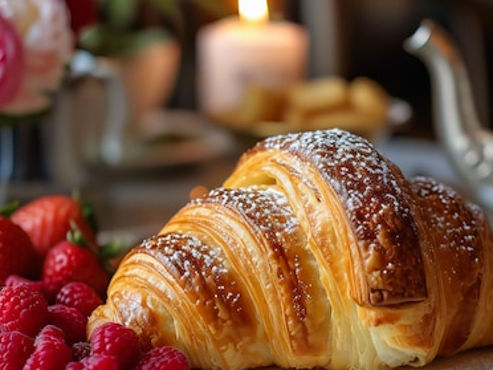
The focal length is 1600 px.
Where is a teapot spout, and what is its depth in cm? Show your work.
Location: (456, 108)
Opposite edges: (422, 21), (487, 181)
Span in the image = √((487 - 422)² + (181 - 21)²) = 173 px
Actual span ≈ 7.8 cm
Depth = focal length × actual span / span in the image = 1600 × 7.8 / 173 = 72.1 cm
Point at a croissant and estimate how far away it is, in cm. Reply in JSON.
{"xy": [331, 269], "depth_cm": 49.4}
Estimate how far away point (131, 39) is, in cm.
80.4
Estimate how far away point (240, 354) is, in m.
0.503
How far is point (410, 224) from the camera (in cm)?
49.0
